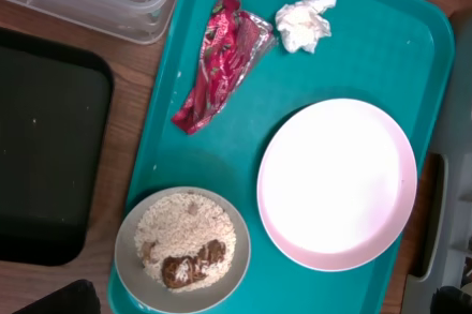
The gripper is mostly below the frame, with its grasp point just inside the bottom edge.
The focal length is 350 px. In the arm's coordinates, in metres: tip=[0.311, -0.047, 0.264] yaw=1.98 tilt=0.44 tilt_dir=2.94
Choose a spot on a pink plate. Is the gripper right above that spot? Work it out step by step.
Pink plate: at (337, 176)
Spot straight below the gripper: (196, 183)
Offset right in the image ~ 0.153 m
Offset up in the image ~ 0.006 m
Image right, in the arm's axes = (cos(yaw), sin(yaw)) = (cos(1.98), sin(1.98)) = (-0.398, 0.917)
Image up, in the arm's axes = (-sin(yaw), cos(yaw)) = (-0.917, -0.398)
Move = offset right * image right + offset up * image up = 0.153 * (-0.398, 0.917) + 0.006 * (-0.917, -0.398) = (-0.066, 0.138) m
Goal = tip + move = (0.311, -0.047) + (-0.066, 0.138) = (0.245, 0.091) m
Distance to move = sqrt((-0.066)**2 + 0.138**2) = 0.153 m
Lined up (within 0.02 m)? 0.153 >= 0.02, so no
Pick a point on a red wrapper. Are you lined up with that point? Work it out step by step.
Red wrapper: at (239, 40)
Spot straight below the gripper: (196, 183)
Offset right in the image ~ 0.039 m
Offset up in the image ~ 0.139 m
Image right, in the arm's axes = (cos(yaw), sin(yaw)) = (cos(1.98), sin(1.98)) = (-0.398, 0.917)
Image up, in the arm's axes = (-sin(yaw), cos(yaw)) = (-0.917, -0.398)
Move = offset right * image right + offset up * image up = 0.039 * (-0.398, 0.917) + 0.139 * (-0.917, -0.398) = (-0.143, -0.020) m
Goal = tip + move = (0.311, -0.047) + (-0.143, -0.020) = (0.168, -0.067) m
Distance to move = sqrt((-0.143)**2 + (-0.020)**2) = 0.144 m
Lined up (within 0.02 m)? 0.144 >= 0.02, so no
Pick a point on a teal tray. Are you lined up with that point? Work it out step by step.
Teal tray: at (297, 309)
Spot straight below the gripper: (196, 183)
Offset right in the image ~ 0.113 m
Offset up in the image ~ -0.148 m
Image right, in the arm's axes = (cos(yaw), sin(yaw)) = (cos(1.98), sin(1.98)) = (-0.398, 0.917)
Image up, in the arm's axes = (-sin(yaw), cos(yaw)) = (-0.917, -0.398)
Move = offset right * image right + offset up * image up = 0.113 * (-0.398, 0.917) + (-0.148) * (-0.917, -0.398) = (0.091, 0.163) m
Goal = tip + move = (0.311, -0.047) + (0.091, 0.163) = (0.402, 0.116) m
Distance to move = sqrt(0.091**2 + 0.163**2) = 0.187 m
Lined up (within 0.02 m)? 0.187 >= 0.02, so no
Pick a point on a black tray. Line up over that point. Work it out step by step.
Black tray: at (18, 89)
Spot straight below the gripper: (196, 183)
Offset right in the image ~ -0.155 m
Offset up in the image ~ 0.087 m
Image right, in the arm's axes = (cos(yaw), sin(yaw)) = (cos(1.98), sin(1.98)) = (-0.398, 0.917)
Image up, in the arm's axes = (-sin(yaw), cos(yaw)) = (-0.917, -0.398)
Move = offset right * image right + offset up * image up = -0.155 * (-0.398, 0.917) + 0.087 * (-0.917, -0.398) = (-0.018, -0.177) m
Goal = tip + move = (0.311, -0.047) + (-0.018, -0.177) = (0.293, -0.224) m
Distance to move = sqrt((-0.018)**2 + (-0.177)**2) = 0.178 m
Already lined up (within 0.02 m)? 0.178 >= 0.02, so no
